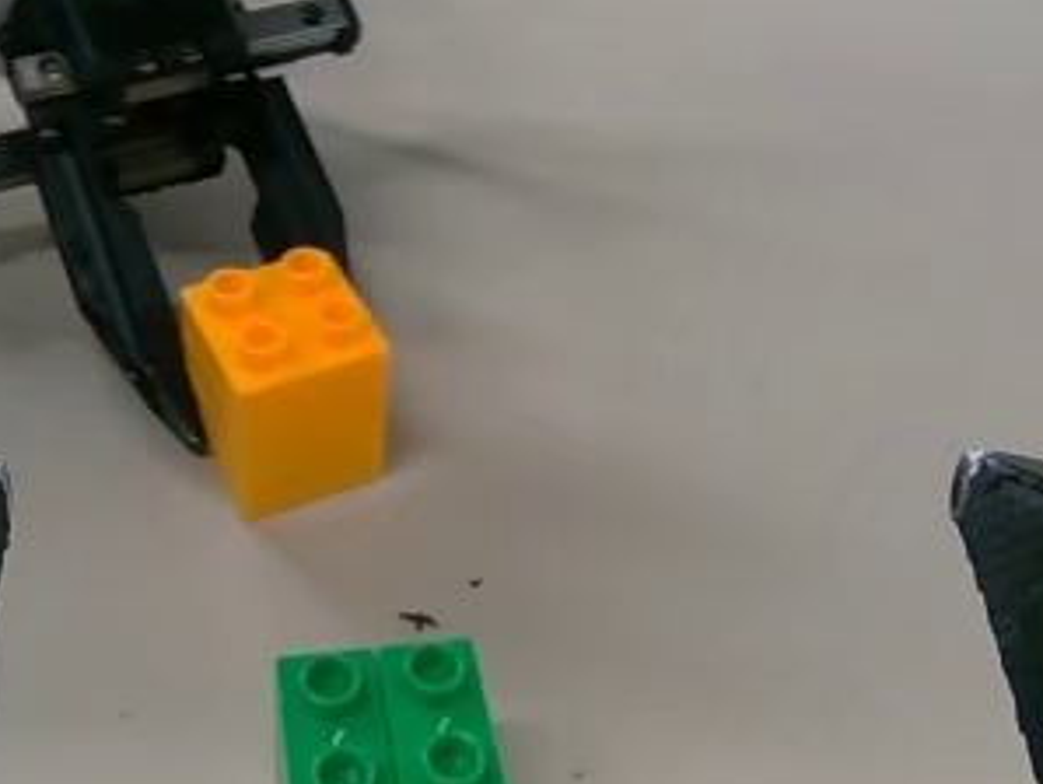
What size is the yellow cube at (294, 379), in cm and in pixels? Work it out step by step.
Actual size ≈ 4.4 cm
Opposite edges: (260, 266), (328, 493)
Size in the image = √((328 - 260)² + (493 - 266)²) = 237 px
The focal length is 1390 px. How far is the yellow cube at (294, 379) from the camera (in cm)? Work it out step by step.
Depth = focal length · actual size / size in the image = 1390 · 4.4 / 237 = 25.8 cm
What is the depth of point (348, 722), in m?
0.19
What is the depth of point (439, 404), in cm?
28.2
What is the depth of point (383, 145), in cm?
34.8
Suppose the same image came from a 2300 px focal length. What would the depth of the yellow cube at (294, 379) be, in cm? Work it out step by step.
Depth = focal length · actual size / size in the image = 2300 · 4.4 / 237 = 42.7 cm
